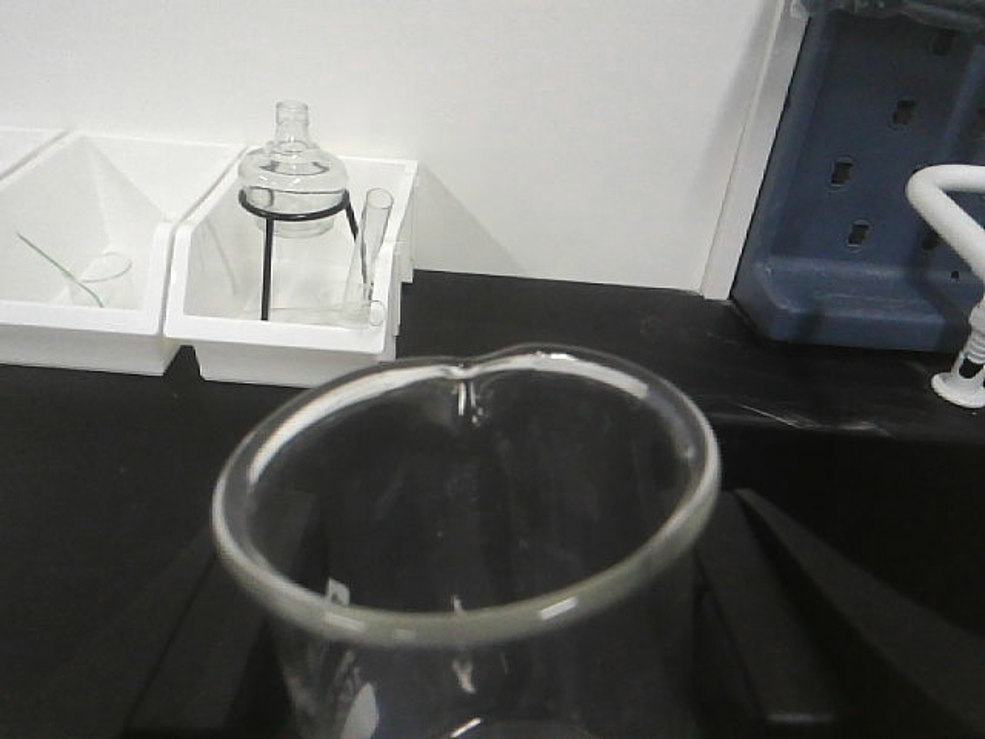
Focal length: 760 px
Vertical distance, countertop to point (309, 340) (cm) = 5.7
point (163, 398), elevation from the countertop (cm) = 0.0
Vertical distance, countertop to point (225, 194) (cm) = 10.8
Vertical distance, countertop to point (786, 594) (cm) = 28.5
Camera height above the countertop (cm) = 35.5
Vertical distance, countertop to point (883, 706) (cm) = 29.4
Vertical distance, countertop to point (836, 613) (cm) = 29.3
